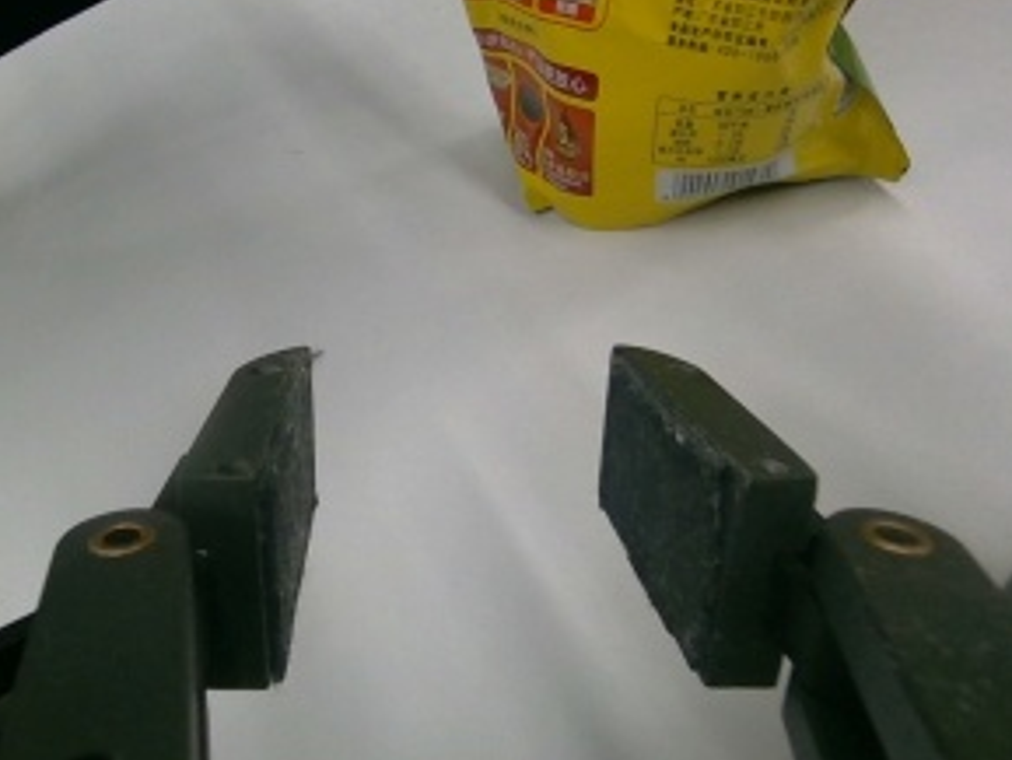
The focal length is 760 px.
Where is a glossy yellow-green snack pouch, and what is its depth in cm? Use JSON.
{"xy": [684, 96], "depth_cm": 16.2}
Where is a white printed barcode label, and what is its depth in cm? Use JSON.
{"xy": [684, 187], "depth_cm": 18.6}
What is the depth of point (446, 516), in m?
0.176
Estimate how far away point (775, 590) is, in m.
0.074
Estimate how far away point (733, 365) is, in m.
0.177
